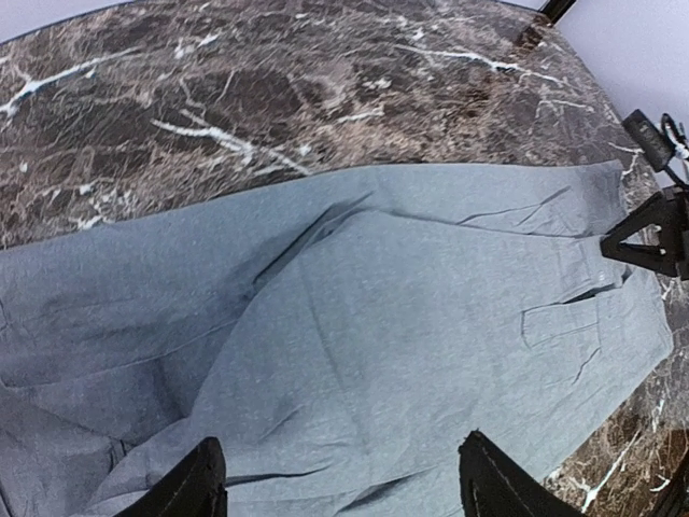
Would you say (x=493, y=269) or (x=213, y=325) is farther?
(x=493, y=269)

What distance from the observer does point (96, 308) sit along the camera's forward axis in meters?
0.186

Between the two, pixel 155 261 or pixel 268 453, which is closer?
pixel 268 453

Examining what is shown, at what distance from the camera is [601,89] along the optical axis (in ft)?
1.472

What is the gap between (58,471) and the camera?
0.149m

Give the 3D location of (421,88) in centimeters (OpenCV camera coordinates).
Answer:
(8.0, -15.8, 31.0)

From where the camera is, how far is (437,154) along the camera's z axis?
0.287 metres

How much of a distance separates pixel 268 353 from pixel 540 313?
0.682 feet

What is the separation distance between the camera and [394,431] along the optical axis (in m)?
0.204

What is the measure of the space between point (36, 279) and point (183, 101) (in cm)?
16.2

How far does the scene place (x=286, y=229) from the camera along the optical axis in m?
0.232

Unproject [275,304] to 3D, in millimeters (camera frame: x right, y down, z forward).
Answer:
(-35, 26, 211)

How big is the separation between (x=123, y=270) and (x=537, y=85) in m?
0.477

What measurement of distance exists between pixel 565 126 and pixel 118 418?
513 millimetres

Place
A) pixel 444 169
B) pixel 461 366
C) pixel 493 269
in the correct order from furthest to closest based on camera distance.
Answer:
pixel 444 169 > pixel 493 269 > pixel 461 366

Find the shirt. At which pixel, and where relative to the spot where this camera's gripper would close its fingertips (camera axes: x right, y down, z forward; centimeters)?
(377,323), offset (2.3, -1.5, 12.9)

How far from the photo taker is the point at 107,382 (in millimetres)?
175

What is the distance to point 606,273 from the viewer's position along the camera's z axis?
0.292m
